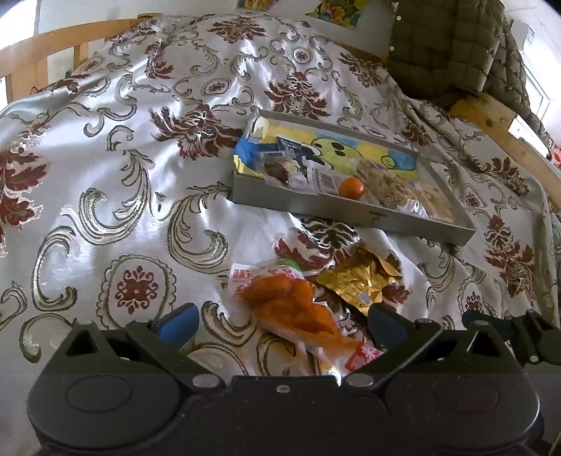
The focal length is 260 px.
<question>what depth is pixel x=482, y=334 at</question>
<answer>Somewhere near 7.1 cm.</answer>
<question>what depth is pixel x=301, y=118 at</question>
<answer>Somewhere near 45.4 cm.</answer>
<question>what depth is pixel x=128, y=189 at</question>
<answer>Somewhere near 20.5 cm.</answer>
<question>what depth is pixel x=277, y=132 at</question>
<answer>Somewhere near 44.0 cm.</answer>
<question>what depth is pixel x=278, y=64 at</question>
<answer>Somewhere near 55.3 cm.</answer>
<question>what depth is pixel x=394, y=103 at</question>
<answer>Somewhere near 68.6 cm.</answer>
